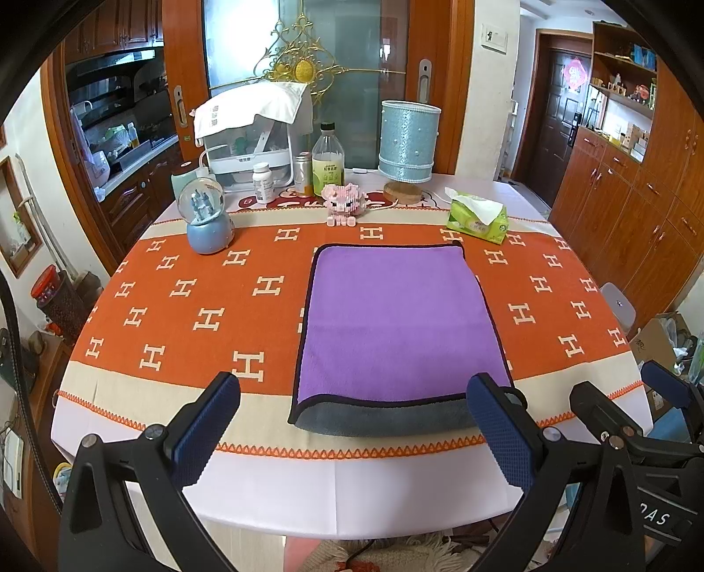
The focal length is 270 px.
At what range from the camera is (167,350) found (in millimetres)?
352

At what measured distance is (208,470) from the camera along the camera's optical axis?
0.24 metres

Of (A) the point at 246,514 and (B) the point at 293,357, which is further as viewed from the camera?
(B) the point at 293,357

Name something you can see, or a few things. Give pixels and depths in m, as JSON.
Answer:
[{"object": "purple towel", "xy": [396, 321], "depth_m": 0.391}, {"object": "orange H-patterned cloth", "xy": [176, 308], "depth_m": 0.408}, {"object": "green tissue pack", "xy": [478, 218], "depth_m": 0.505}, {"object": "snow globe", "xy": [207, 220], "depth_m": 0.459}, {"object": "desk", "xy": [352, 497], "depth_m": 0.236}, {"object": "pink brick pig", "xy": [344, 203], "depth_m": 0.533}]

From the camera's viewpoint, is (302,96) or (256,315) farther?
(302,96)

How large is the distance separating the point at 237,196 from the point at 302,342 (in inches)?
20.94

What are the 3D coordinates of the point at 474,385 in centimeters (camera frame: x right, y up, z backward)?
(5.3, -3.7, -10.3)

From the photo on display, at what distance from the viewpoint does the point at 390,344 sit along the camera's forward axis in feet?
1.20

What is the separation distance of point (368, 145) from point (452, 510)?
3.073 ft

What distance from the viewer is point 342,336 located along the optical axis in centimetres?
37.3

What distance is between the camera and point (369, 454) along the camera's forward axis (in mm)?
271

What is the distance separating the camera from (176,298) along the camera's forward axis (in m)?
0.42

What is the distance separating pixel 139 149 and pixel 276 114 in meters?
1.47

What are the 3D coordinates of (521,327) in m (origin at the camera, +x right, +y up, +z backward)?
(0.285, -0.049, -0.386)

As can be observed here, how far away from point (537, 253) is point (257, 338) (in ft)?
2.03

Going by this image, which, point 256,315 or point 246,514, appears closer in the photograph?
point 246,514

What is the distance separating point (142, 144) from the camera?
1176 mm

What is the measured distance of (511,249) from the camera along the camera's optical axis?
0.53 metres
